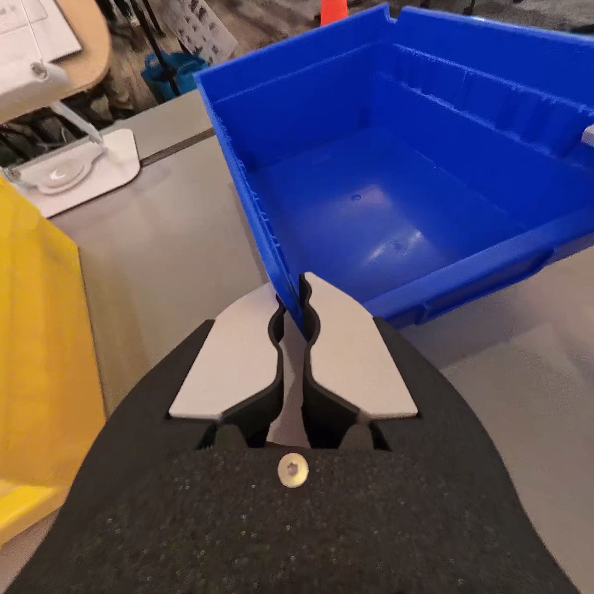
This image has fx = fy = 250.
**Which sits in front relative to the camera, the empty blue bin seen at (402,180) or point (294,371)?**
Point (294,371)

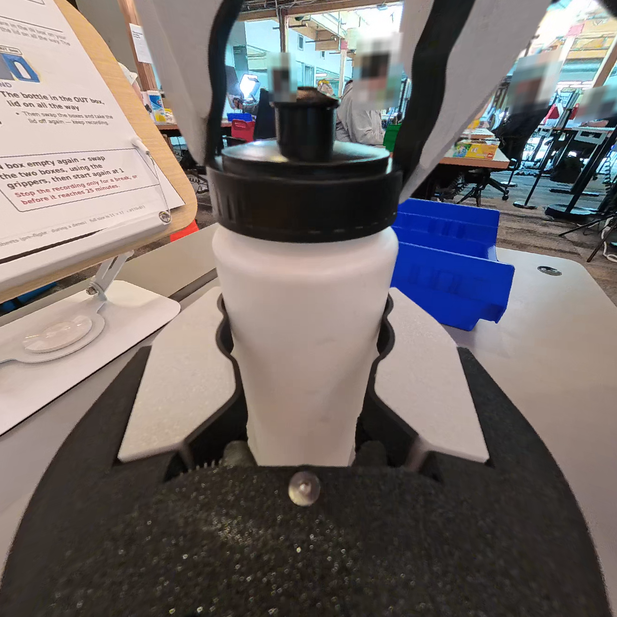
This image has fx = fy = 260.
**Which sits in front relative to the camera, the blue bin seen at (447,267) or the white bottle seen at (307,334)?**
The white bottle

